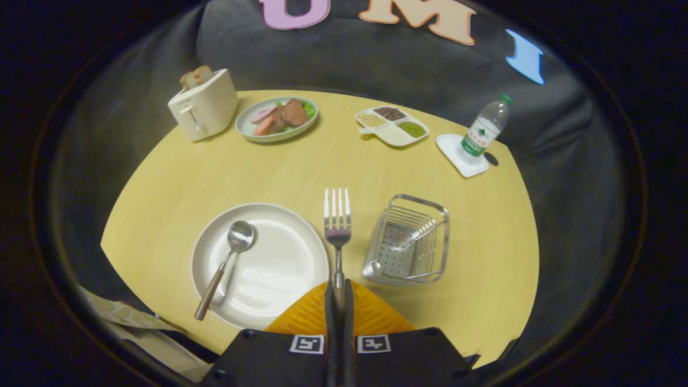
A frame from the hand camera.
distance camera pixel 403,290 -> Roughly 24.3 centimeters
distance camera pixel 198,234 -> Roughly 26.8 centimeters
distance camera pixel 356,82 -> Roughly 56.1 centimeters
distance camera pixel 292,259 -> Roughly 25.3 centimeters
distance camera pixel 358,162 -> Roughly 38.5 centimeters
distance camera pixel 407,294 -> Roughly 23.9 centimeters
